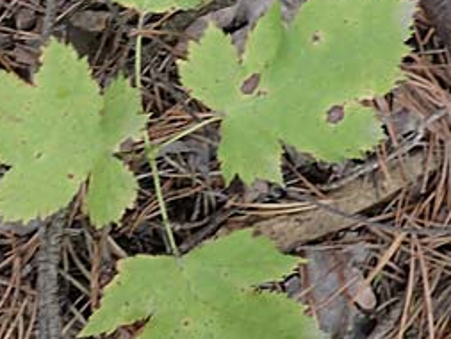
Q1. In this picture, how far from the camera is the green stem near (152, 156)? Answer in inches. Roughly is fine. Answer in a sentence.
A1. The z-distance from the camera to the green stem near (152, 156) is 15 inches.

